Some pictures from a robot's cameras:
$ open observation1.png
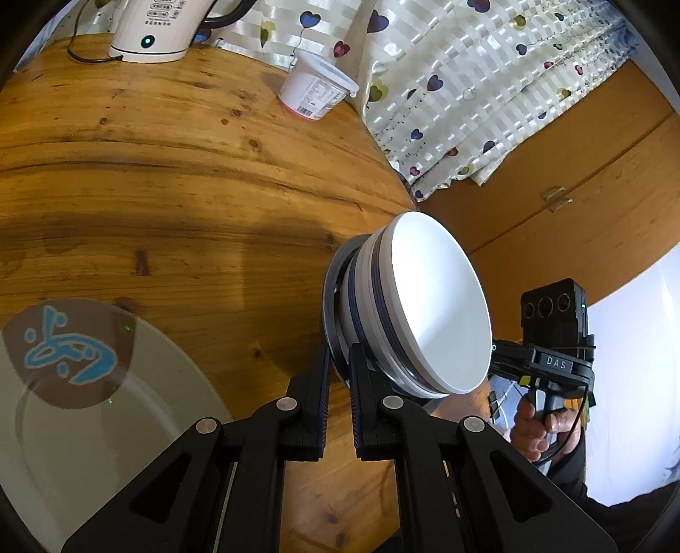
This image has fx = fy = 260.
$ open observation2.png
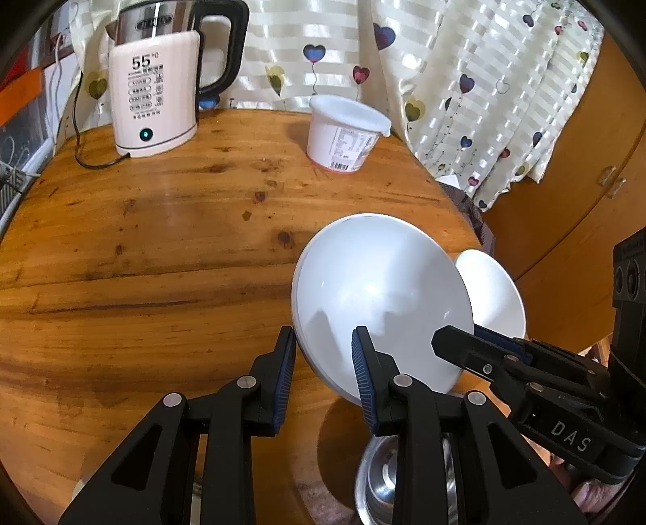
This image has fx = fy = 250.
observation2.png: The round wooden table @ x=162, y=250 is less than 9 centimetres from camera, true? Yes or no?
No
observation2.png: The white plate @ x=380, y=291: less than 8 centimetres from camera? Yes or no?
No
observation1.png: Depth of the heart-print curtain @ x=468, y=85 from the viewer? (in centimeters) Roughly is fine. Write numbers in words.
Sixty centimetres
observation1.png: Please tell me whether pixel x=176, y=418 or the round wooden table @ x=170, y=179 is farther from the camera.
The round wooden table @ x=170, y=179
